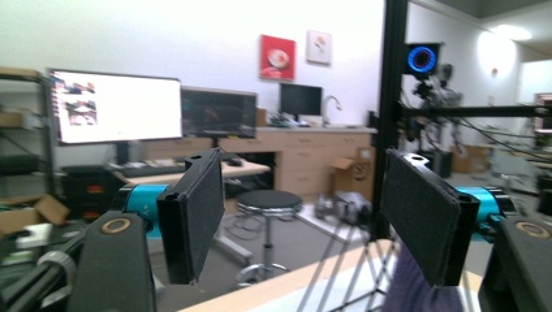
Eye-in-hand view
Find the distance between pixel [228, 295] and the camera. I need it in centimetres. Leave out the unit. 49.6
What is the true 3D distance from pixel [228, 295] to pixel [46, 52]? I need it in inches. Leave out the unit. 116.8
